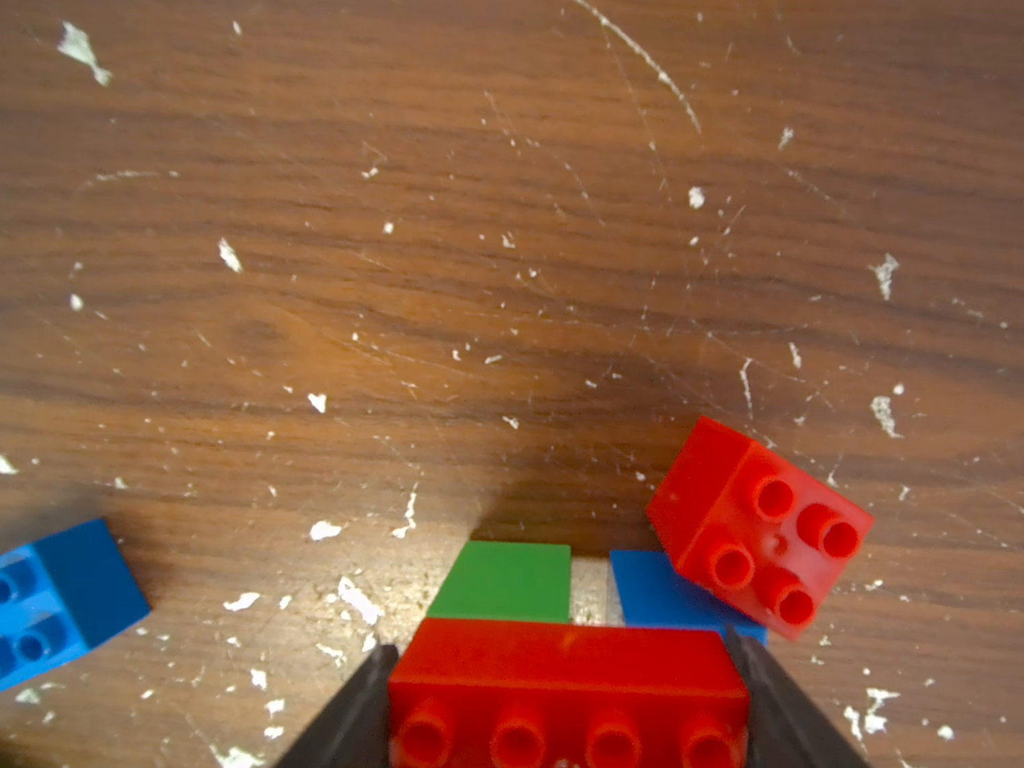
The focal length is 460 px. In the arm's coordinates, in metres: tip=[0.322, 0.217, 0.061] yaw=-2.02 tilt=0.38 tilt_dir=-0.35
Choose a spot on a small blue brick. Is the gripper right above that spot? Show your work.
Small blue brick: at (42, 604)
Going straight down, the gripper lands at: (553, 672)
Gap right in the image ~ -0.136 m
Gap up in the image ~ 0.000 m
Image right, in the arm's axes = (cos(yaw), sin(yaw)) = (cos(-2.02), sin(-2.02)) = (-0.434, -0.901)
Image up, in the arm's axes = (-sin(yaw), cos(yaw)) = (0.901, -0.434)
Move = gap right * image right + gap up * image up = -0.136 * (-0.434, -0.901) + 0.000 * (0.901, -0.434) = (0.059, 0.123) m
Goal = tip + move = (0.322, 0.217) + (0.059, 0.123) = (0.381, 0.340) m
Distance to move = sqrt(0.059**2 + 0.123**2) = 0.136 m
Lined up (within 0.02 m)? 0.136 >= 0.02, so no
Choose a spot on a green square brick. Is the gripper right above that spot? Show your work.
Green square brick: at (509, 582)
Going straight down, the gripper lands at: (553, 672)
Gap right in the image ~ -0.012 m
Gap up in the image ~ 0.009 m
Image right, in the arm's axes = (cos(yaw), sin(yaw)) = (cos(-2.02), sin(-2.02)) = (-0.434, -0.901)
Image up, in the arm's axes = (-sin(yaw), cos(yaw)) = (0.901, -0.434)
Move = gap right * image right + gap up * image up = -0.012 * (-0.434, -0.901) + 0.009 * (0.901, -0.434) = (0.013, 0.007) m
Goal = tip + move = (0.322, 0.217) + (0.013, 0.007) = (0.335, 0.224) m
Distance to move = sqrt(0.013**2 + 0.007**2) = 0.015 m
Lined up (within 0.02 m)? 0.015 < 0.02, so yes
